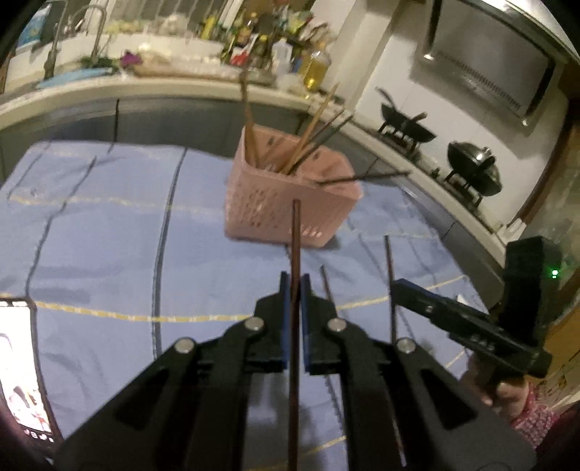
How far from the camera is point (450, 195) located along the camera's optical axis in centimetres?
63.6

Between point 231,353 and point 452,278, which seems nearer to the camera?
point 231,353

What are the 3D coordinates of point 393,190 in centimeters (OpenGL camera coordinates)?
(32.7, 12.7, -67.3)

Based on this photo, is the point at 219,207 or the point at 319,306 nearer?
the point at 319,306

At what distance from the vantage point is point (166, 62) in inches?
23.12

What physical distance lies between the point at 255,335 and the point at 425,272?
1.497 ft

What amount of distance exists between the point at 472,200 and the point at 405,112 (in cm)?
64.2

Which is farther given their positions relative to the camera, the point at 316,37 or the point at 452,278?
the point at 316,37

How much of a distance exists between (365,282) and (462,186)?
2.765 ft

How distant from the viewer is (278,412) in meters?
0.150

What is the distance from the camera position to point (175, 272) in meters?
0.207

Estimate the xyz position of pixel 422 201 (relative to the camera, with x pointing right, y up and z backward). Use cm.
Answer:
(44.9, 9.4, -68.3)

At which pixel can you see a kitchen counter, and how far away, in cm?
(181,91), 46.2 cm

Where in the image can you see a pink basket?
(290, 196)

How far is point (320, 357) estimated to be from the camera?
0.068 meters

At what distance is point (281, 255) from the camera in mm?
294

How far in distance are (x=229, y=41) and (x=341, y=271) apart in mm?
1205

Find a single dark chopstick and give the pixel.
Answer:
(295, 246)

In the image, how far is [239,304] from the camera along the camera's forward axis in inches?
8.55

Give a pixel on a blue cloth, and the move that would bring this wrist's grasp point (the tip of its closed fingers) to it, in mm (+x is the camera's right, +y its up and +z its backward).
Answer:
[109, 225], offset (-218, 39, -67)

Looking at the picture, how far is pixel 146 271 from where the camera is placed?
18.9 cm
